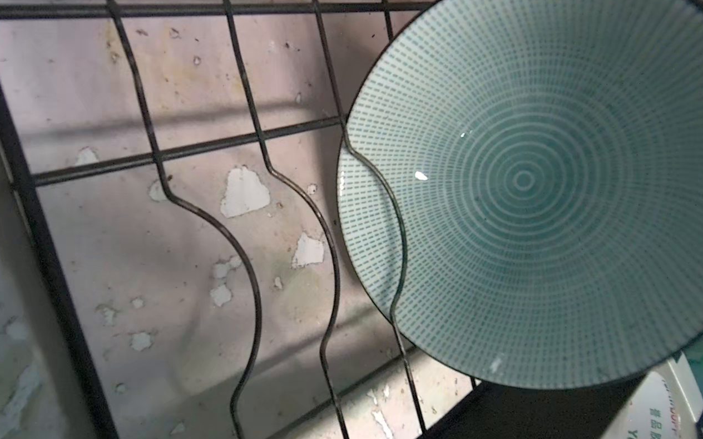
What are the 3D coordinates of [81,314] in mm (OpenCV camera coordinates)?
(-84, 27, 102)

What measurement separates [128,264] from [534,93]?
147 millimetres

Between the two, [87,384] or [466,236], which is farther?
[466,236]

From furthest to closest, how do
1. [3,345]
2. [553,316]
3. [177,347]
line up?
[553,316]
[177,347]
[3,345]

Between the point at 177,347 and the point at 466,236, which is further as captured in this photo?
the point at 466,236

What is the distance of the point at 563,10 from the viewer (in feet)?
0.429

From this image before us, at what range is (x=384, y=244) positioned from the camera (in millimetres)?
163

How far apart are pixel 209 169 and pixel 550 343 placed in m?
0.136

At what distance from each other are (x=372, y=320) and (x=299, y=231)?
54 millimetres

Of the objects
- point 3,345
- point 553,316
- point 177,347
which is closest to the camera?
point 3,345

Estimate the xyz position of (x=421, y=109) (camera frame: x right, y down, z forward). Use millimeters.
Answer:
(25, -38, 153)

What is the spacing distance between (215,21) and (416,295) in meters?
0.128

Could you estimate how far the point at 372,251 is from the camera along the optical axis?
16.2 centimetres

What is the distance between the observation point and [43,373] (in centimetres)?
9.4

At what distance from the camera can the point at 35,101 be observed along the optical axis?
10.3cm

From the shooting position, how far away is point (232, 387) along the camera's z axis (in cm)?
12.9

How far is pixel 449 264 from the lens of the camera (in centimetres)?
16.1

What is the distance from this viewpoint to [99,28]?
11.6cm

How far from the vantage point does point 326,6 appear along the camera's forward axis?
17.4 cm

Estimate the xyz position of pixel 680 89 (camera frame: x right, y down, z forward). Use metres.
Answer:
(0.089, -0.032, 0.124)

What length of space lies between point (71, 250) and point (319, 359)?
10.0 centimetres

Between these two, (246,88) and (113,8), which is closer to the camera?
(113,8)

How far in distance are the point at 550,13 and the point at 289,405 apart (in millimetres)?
153
